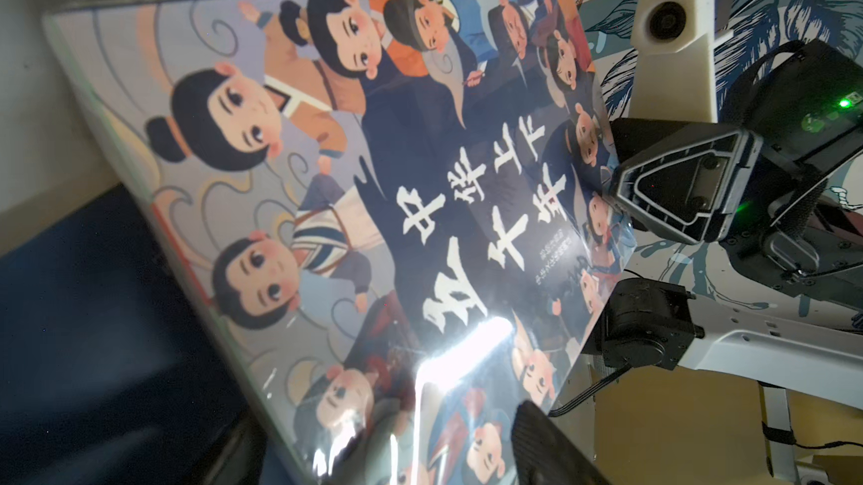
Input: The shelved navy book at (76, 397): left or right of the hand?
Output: left
